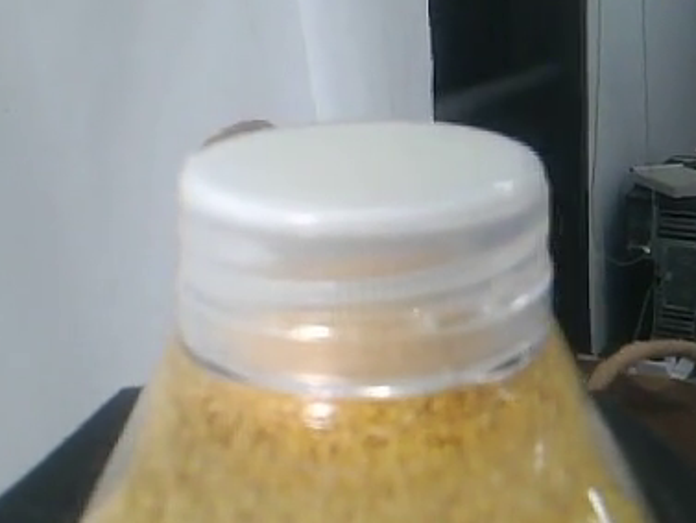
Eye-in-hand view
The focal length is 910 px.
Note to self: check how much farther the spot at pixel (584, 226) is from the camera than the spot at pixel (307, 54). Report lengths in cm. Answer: around 141 centimetres
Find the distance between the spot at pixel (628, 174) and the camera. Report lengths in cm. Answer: around 221 centimetres
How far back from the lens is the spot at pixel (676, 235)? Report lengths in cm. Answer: around 218 centimetres
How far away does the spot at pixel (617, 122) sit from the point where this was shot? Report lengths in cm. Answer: around 214 centimetres
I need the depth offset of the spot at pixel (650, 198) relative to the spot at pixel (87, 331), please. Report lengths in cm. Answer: around 167 centimetres
